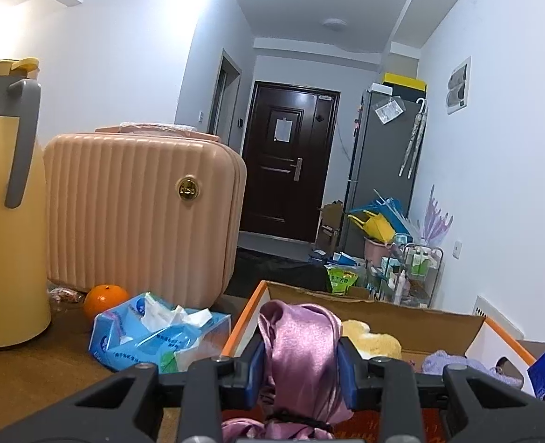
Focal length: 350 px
In camera coordinates, pixel (348, 207) has a depth of 2.97 meters.
Pixel (64, 211) is at a depth of 0.43 meters.
Judging by eye, pixel (407, 266) is 1.88 meters from the camera.
The distance from the camera to pixel (334, 1) is 2.92 meters.
The real-world distance between pixel (500, 51) and pixel (407, 266) is approximately 1.33 meters.
The distance from the camera to pixel (287, 127) is 4.64 meters.
As the crow flies, pixel (287, 127) to pixel (334, 1) is 1.97 meters.
